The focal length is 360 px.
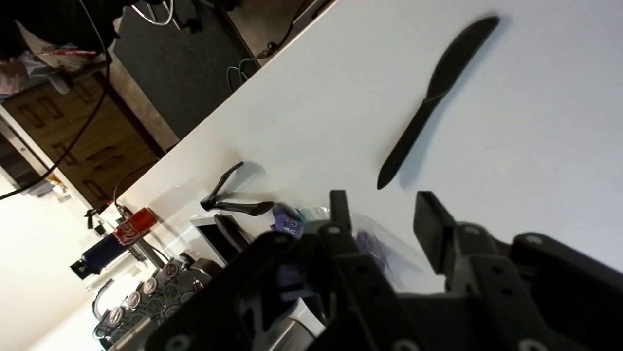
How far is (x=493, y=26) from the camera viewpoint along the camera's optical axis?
18.6cm

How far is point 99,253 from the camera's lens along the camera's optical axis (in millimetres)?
1131

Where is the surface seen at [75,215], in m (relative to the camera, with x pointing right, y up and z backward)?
(-2.074, -0.337, -3.106)

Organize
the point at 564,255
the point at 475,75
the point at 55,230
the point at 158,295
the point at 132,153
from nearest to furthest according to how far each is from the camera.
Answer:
the point at 564,255 → the point at 475,75 → the point at 158,295 → the point at 55,230 → the point at 132,153

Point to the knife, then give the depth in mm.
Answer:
(453, 63), 210 mm

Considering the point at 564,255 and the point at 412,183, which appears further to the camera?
the point at 412,183

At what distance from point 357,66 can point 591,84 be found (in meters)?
0.14

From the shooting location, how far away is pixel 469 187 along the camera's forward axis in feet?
0.85

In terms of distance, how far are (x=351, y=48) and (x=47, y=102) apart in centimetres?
367.4

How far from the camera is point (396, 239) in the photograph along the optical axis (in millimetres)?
360

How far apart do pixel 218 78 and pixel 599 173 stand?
2.23m

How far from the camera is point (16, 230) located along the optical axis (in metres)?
2.82

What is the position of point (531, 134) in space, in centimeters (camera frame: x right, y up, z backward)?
(12.6, 2.5, -20.8)

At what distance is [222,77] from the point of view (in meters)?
2.17

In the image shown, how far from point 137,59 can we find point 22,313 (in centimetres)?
209.7

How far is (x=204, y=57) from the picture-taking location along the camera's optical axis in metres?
2.17

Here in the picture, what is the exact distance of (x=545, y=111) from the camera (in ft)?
0.64

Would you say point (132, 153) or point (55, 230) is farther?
point (132, 153)
